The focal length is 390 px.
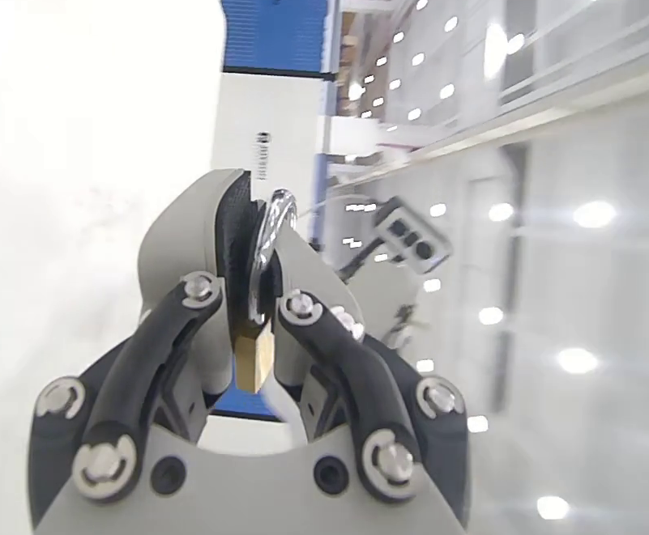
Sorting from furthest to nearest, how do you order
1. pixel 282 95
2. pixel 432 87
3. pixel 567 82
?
pixel 432 87
pixel 567 82
pixel 282 95

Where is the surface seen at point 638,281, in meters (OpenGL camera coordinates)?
(3.014, -0.125, -4.140)

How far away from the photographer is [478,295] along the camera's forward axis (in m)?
5.844

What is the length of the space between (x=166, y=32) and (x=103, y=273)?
0.253m

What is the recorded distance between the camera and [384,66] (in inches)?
246.69

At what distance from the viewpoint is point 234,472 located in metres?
0.065

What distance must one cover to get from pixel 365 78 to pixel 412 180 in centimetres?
189.8

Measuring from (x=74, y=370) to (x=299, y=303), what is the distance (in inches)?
10.77

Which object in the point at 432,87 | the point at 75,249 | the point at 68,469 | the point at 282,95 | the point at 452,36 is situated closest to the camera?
the point at 68,469

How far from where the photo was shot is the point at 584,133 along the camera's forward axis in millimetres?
4484

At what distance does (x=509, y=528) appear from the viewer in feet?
17.482

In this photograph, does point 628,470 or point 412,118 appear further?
point 412,118

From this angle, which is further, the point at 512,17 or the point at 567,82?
the point at 512,17

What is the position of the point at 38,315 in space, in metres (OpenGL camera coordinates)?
(-0.173, -0.032, -0.216)

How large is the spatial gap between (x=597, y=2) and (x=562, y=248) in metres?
2.591

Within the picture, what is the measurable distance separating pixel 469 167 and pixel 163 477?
20.838 ft

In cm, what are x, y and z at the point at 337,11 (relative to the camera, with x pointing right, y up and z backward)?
(13.2, 202.5, -286.0)

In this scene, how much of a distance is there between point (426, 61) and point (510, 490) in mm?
5982

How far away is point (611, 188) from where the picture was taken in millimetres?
4308

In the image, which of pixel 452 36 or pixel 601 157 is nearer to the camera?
pixel 601 157

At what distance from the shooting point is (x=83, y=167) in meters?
0.234

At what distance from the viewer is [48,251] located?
212 millimetres

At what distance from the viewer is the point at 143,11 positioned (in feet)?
0.919
